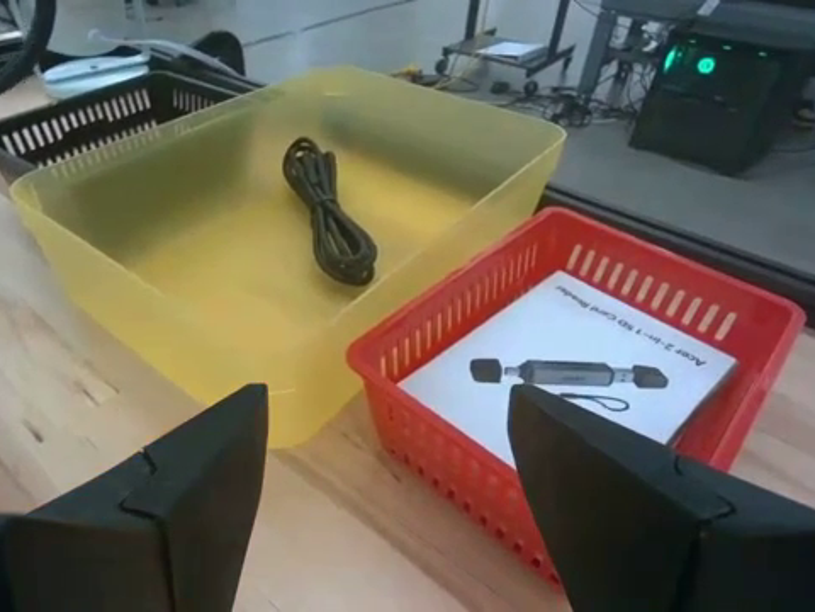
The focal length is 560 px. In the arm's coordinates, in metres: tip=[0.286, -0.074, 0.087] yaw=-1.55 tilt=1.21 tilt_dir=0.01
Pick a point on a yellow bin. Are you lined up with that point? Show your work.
Yellow bin: pixel (134, 223)
Spot straight below the gripper: below the picture
Gap right in the picture: about -0.130 m
Gap up in the picture: about 0.212 m
Picture right, in the arm's axes = (cos(yaw), sin(yaw)) = (cos(-1.55), sin(-1.55)) = (0.021, -1.000)
Picture up, in the arm's axes = (-sin(yaw), cos(yaw)) = (1.000, 0.021)
Move = gap right * picture right + gap up * picture up = -0.130 * (0.021, -1.000) + 0.212 * (1.000, 0.021) = (0.209, 0.134) m
Target = tip + move = (0.286, -0.074) + (0.209, 0.134) = (0.495, 0.060) m
Distance to move = sqrt(0.209^2 + 0.134^2) = 0.248 m
Lined up (within 0.02 m)? 0.248 >= 0.02, so no
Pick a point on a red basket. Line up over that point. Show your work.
Red basket: pixel (676, 296)
Spot straight below the gripper: below the picture
Gap right in the picture: about 0.144 m
Gap up in the picture: about 0.120 m
Picture right, in the arm's axes = (cos(yaw), sin(yaw)) = (cos(-1.55), sin(-1.55)) = (0.021, -1.000)
Picture up, in the arm's axes = (-sin(yaw), cos(yaw)) = (1.000, 0.021)
Move = gap right * picture right + gap up * picture up = 0.144 * (0.021, -1.000) + 0.120 * (1.000, 0.021) = (0.123, -0.141) m
Target = tip + move = (0.286, -0.074) + (0.123, -0.141) = (0.409, -0.215) m
Distance to move = sqrt(0.123^2 + (-0.141)^2) = 0.187 m
Lined up before the move (within 0.02 m)? 0.187 >= 0.02, so no
